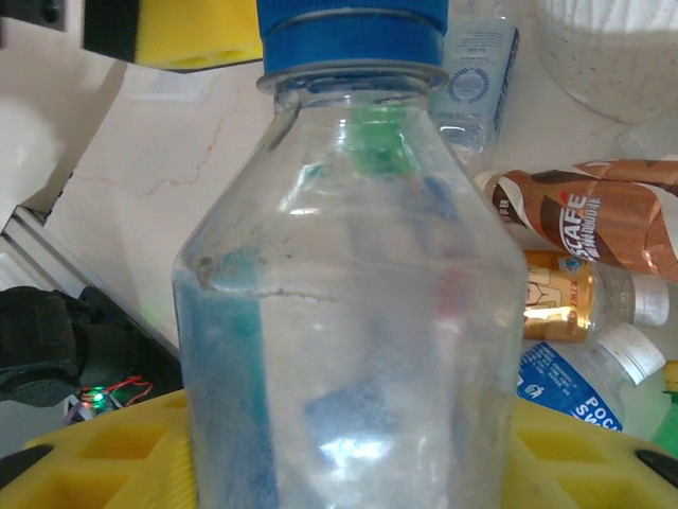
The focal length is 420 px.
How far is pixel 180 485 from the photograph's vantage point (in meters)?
0.06

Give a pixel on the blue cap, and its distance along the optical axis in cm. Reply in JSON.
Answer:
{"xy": [350, 32], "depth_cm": 6.0}

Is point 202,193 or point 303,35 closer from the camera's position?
point 303,35

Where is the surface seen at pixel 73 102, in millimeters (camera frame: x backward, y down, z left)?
(-579, -214, 370)

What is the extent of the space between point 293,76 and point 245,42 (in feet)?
0.15

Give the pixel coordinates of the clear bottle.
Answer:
[350, 298]

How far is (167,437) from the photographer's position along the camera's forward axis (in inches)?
2.63

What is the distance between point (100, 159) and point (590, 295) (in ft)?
1.83

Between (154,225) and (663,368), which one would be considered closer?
(663,368)

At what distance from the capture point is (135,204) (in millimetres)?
487

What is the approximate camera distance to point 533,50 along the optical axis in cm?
33.6

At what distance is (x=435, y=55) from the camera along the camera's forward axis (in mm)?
66

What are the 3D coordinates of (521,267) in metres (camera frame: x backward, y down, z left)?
(-0.062, 0.002, -0.028)

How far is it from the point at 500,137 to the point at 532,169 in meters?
0.04

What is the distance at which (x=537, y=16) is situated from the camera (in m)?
0.30

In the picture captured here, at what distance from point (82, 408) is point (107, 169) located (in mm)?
285

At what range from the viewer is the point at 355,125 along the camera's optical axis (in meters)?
0.06

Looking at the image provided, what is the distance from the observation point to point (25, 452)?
0.204 feet

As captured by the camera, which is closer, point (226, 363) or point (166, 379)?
point (226, 363)
